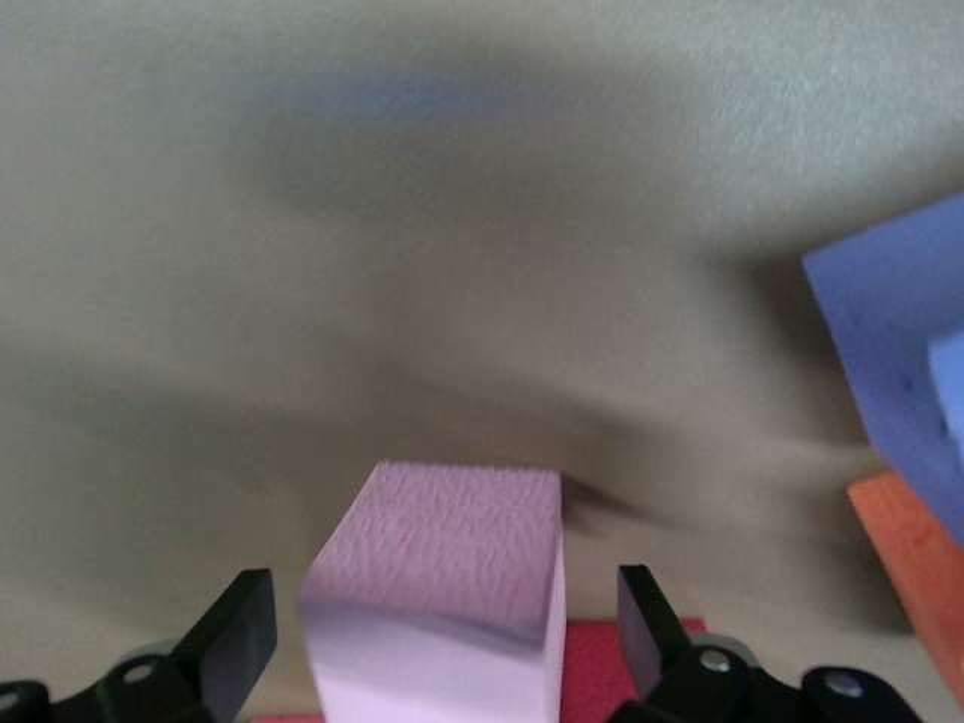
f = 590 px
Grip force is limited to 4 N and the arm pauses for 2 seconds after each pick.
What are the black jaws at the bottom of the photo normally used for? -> They are used to grasp and hold objects.
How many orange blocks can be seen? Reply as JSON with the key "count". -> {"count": 1}
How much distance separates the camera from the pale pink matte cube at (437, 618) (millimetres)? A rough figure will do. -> 125 mm, roughly.
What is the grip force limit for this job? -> The grip force limit is 4 N.
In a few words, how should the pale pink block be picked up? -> Grip its opposite sides gently.
